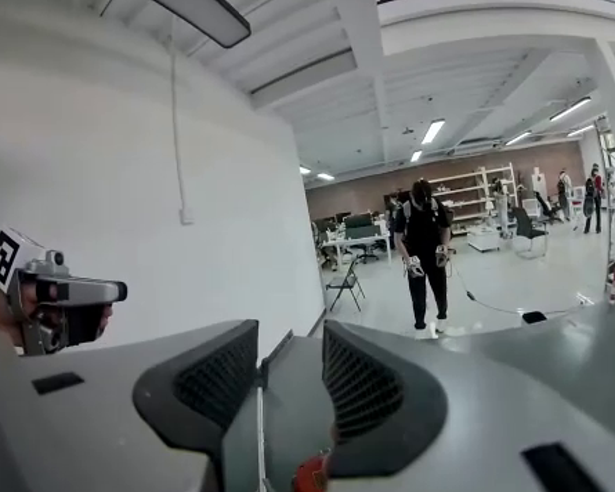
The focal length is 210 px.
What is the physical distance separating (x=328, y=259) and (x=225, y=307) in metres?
4.114

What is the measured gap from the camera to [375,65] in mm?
1334

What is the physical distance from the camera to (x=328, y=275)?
4.560 metres

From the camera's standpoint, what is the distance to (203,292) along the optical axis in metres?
1.217

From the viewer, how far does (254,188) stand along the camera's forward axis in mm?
1810

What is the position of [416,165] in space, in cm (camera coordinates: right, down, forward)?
(276.8, -196.7, 468.6)

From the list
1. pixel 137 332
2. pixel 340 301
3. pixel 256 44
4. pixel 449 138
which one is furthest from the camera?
pixel 449 138

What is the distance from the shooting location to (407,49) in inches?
44.85

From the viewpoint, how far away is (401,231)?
6.641ft

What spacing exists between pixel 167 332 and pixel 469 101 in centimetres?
461.5

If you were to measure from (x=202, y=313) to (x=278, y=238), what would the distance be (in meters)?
1.104

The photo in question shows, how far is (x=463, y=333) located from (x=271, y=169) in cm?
273.1

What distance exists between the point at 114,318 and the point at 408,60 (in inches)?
103.08

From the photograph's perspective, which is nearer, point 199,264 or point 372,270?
point 199,264

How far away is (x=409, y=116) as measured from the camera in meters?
2.992

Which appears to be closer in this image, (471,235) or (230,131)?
(230,131)

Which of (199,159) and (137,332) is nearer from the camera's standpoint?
(137,332)

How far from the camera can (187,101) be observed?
3.645 ft

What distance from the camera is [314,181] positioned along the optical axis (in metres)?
5.042

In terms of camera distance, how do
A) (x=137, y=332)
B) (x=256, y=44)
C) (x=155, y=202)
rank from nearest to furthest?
(x=137, y=332), (x=155, y=202), (x=256, y=44)

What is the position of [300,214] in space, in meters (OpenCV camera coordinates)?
(-0.088, -0.402, 2.673)

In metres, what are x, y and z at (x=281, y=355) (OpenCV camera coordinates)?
(-0.233, 1.024, 1.842)

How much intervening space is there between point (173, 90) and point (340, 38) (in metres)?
1.388
